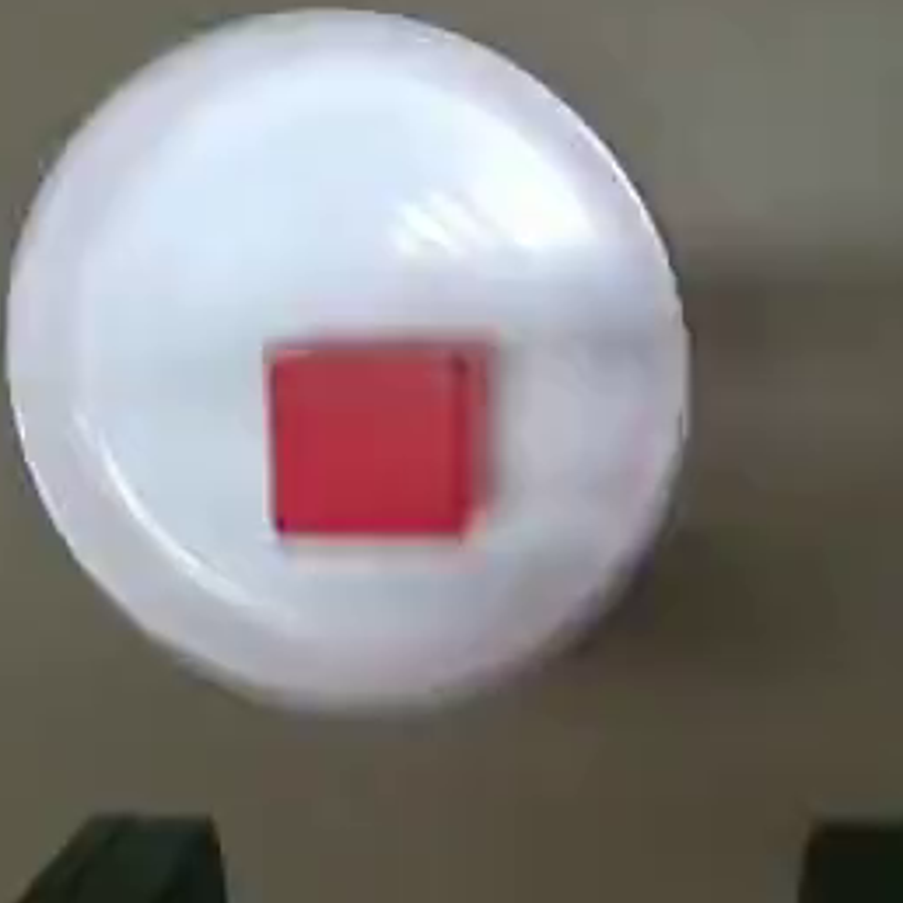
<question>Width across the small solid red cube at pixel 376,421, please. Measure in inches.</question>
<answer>2.1 in</answer>
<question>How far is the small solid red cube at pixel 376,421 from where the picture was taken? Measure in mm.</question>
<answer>331 mm</answer>
